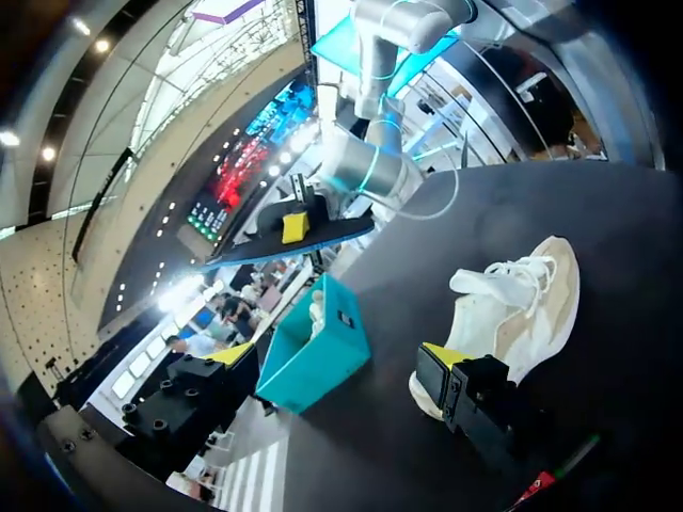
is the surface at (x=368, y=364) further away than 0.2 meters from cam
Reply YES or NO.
YES
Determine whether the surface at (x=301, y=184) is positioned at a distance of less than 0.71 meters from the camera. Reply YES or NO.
YES
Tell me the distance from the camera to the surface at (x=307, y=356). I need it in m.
0.47 meters
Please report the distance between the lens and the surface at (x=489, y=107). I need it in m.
1.23 meters
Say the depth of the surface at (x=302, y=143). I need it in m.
5.76 meters
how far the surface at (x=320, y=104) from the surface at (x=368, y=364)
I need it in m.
6.24 meters
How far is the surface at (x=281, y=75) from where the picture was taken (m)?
4.34 meters
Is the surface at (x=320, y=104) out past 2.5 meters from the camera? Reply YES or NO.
YES
